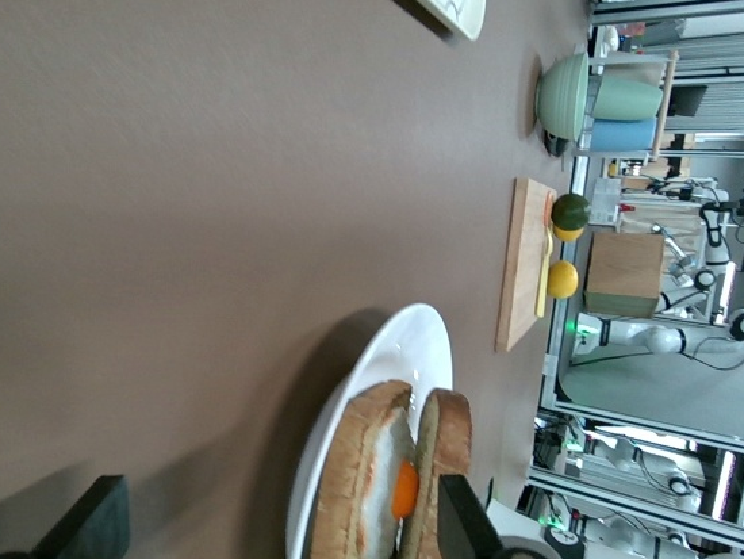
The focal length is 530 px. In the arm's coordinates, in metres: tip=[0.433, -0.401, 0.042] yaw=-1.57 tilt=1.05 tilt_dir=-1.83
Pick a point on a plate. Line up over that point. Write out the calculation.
Plate: pixel (410, 349)
Where the gripper would land: (171, 441)
Gap right in the image ≈ 0.185 m
Gap up in the image ≈ -0.034 m, after correcting for the viewing angle (in raw pixels, the point is above the landing spot)
Image right, in the arm's axes = (cos(yaw), sin(yaw)) = (cos(-1.57), sin(-1.57)) = (0.001, -1.000)
Image up, in the arm's axes = (-sin(yaw), cos(yaw)) = (1.000, 0.001)
Move = gap right × image right + gap up × image up = 0.185 × (0.001, -1.000) + (-0.034) × (1.000, 0.001) = (-0.034, -0.185) m
Target = tip + move = (0.433, -0.401) + (-0.034, -0.185) = (0.399, -0.586) m
Length of the move = √((-0.034)² + (-0.185)²) = 0.188 m
Already lined up (within 0.02 m)? 0.188 ≥ 0.02, so no
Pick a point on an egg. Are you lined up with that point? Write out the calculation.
Egg: pixel (388, 477)
Where the gripper would land: (171, 441)
Gap right in the image ≈ 0.111 m
Gap up in the image ≈ -0.076 m
Image right, in the arm's axes = (cos(yaw), sin(yaw)) = (cos(-1.57), sin(-1.57)) = (0.001, -1.000)
Image up, in the arm's axes = (-sin(yaw), cos(yaw)) = (1.000, 0.001)
Move = gap right × image right + gap up × image up = 0.111 × (0.001, -1.000) + (-0.076) × (1.000, 0.001) = (-0.076, -0.111) m
Target = tip + move = (0.433, -0.401) + (-0.076, -0.111) = (0.357, -0.512) m
Length of the move = √((-0.076)² + (-0.111)²) = 0.135 m
Lined up (within 0.02 m)? 0.135 ≥ 0.02, so no
